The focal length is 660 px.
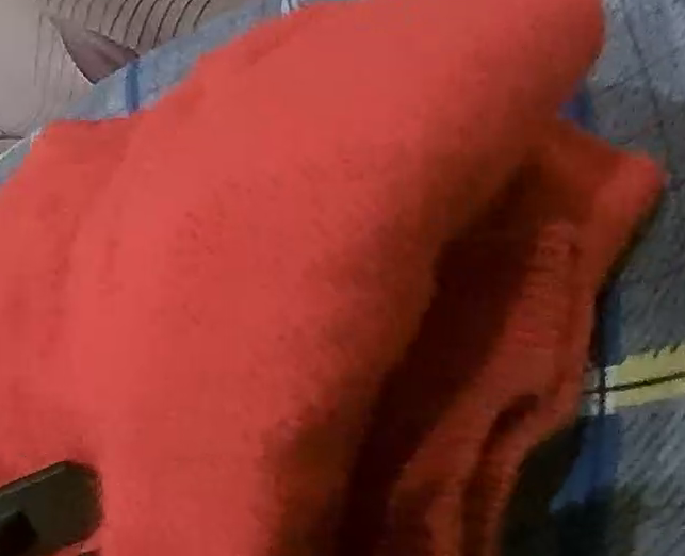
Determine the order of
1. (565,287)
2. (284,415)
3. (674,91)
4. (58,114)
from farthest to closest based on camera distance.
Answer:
(58,114) → (674,91) → (565,287) → (284,415)

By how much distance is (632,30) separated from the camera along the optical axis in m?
0.14

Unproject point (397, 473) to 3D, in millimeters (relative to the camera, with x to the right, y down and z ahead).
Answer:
(8, 27, 88)

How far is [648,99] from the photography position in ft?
0.42

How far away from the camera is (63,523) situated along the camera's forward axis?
0.14 metres

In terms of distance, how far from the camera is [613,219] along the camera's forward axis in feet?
0.35

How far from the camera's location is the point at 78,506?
136 mm

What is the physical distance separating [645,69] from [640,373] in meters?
0.07

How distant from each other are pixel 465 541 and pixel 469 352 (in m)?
0.03

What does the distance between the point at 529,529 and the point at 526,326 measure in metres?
0.04

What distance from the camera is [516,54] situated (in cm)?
8.2

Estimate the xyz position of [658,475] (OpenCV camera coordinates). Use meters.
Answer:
(0.050, 0.029, 0.091)

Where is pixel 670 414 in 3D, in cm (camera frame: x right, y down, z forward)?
(5.3, 2.1, 9.5)

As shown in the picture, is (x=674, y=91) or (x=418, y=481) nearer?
(x=418, y=481)

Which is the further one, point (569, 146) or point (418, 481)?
point (569, 146)

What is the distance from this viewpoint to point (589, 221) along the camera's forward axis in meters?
0.10

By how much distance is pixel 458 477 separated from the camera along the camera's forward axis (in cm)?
8.5

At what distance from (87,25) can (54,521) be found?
0.27 meters

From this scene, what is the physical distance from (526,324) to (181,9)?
268mm

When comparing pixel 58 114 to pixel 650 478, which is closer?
pixel 650 478

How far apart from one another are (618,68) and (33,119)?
38.7 cm

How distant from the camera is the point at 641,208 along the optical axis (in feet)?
0.36

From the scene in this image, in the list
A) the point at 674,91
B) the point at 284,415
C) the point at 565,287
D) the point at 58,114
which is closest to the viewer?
the point at 284,415
